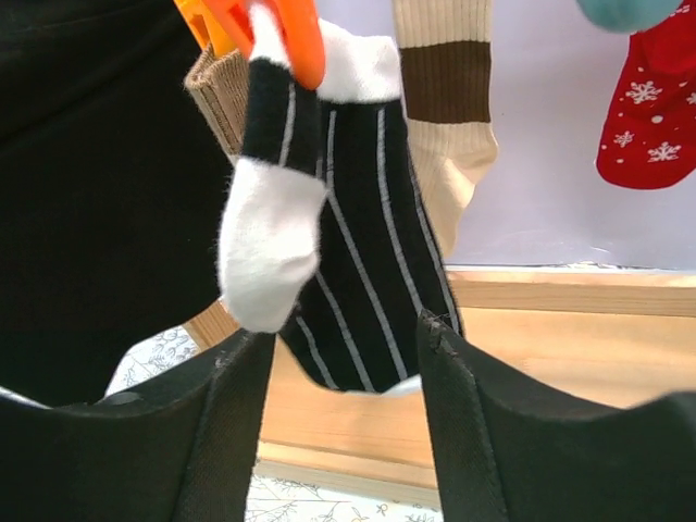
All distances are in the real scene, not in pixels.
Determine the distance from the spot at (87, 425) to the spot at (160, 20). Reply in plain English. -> Around 0.260 m.
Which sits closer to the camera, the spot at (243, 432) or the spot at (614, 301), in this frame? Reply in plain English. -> The spot at (243, 432) is the nearer one.
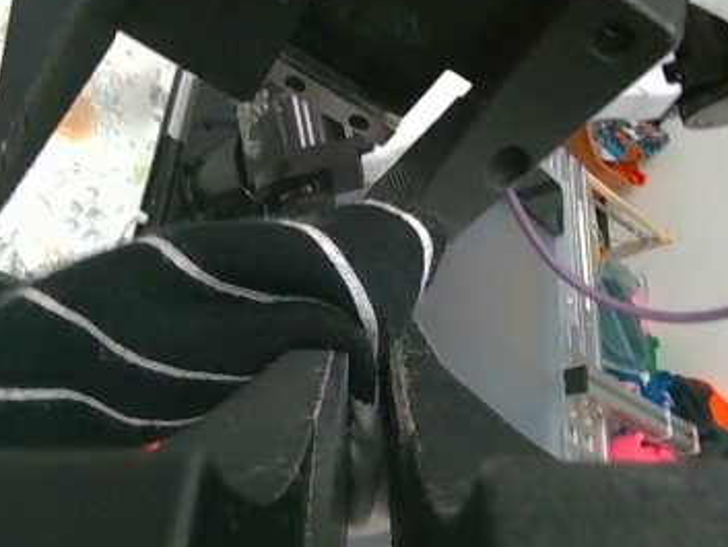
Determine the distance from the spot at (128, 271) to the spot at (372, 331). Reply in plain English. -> Around 0.038 m.
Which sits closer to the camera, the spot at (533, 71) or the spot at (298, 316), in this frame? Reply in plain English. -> The spot at (298, 316) is the nearer one.
